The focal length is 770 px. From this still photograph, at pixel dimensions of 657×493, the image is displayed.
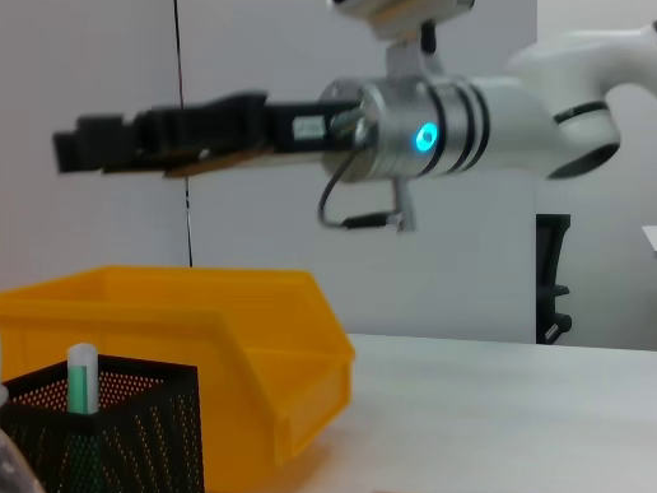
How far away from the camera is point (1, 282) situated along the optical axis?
0.641 meters

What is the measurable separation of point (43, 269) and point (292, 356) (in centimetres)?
26.2

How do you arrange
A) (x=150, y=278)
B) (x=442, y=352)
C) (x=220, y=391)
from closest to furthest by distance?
1. (x=220, y=391)
2. (x=150, y=278)
3. (x=442, y=352)

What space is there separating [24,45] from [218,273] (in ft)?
0.891

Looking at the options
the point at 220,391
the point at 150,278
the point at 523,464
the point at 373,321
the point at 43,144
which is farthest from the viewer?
the point at 373,321

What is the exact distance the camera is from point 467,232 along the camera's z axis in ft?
2.754

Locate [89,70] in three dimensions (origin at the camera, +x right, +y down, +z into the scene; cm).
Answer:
(-22.9, -16.9, 74.4)

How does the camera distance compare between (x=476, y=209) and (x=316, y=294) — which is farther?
(x=476, y=209)

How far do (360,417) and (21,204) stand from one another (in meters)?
0.339

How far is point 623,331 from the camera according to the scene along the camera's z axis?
8.394 feet

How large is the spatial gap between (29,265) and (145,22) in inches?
12.16

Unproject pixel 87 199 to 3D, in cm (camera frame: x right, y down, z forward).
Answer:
(-23.2, -4.5, 74.2)

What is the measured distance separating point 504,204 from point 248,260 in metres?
0.299

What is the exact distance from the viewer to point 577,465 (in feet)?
1.661

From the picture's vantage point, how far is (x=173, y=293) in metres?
0.599

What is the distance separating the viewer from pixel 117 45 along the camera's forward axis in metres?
0.785

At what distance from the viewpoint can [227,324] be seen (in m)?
0.443

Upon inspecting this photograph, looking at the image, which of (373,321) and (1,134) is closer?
(1,134)

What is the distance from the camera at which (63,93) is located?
0.708 m

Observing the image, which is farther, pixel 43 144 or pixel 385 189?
pixel 385 189

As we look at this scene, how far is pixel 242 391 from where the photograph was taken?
0.447m

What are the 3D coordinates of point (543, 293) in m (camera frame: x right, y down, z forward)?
(0.462, 0.102, 1.693)

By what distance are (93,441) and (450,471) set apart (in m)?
0.268
